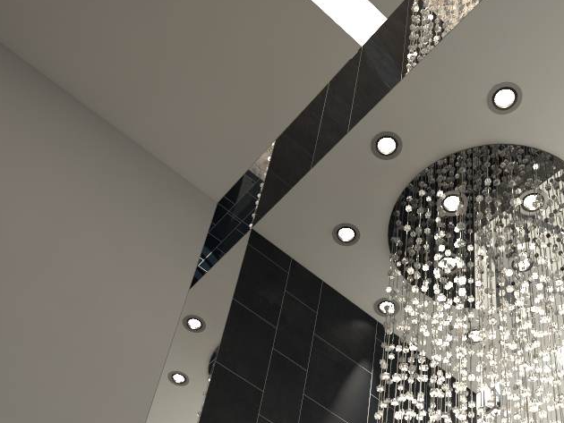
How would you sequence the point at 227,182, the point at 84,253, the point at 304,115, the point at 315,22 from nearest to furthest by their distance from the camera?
the point at 84,253 < the point at 315,22 < the point at 304,115 < the point at 227,182

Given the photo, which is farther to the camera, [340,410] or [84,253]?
[340,410]

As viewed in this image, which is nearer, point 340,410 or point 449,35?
point 449,35

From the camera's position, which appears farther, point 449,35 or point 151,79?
point 151,79

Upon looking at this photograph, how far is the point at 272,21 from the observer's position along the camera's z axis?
4709mm

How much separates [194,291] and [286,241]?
1017mm

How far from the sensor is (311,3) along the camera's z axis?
4.62 metres

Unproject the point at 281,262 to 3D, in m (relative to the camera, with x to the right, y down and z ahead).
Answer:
(0.00, 0.35, 5.53)

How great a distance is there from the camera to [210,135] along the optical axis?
204 inches

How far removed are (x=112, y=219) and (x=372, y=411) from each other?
84.5 inches

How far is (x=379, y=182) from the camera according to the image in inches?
205

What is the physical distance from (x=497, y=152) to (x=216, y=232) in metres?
1.81

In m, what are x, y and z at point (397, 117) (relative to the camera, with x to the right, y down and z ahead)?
(0.68, -0.53, 4.92)

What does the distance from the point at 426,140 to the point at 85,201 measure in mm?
2072

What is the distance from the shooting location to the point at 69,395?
3.71 meters

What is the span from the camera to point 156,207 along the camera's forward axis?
5.02m

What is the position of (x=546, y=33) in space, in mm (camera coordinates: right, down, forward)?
(1391, -894, 4536)

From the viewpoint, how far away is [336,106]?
4.94 m

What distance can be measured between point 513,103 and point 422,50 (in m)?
0.61

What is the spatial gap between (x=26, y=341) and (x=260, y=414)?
1.46m

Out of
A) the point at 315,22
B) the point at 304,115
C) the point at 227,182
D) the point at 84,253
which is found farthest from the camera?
the point at 227,182

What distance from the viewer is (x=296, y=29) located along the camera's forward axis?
15.5ft

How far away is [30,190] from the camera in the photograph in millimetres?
4414
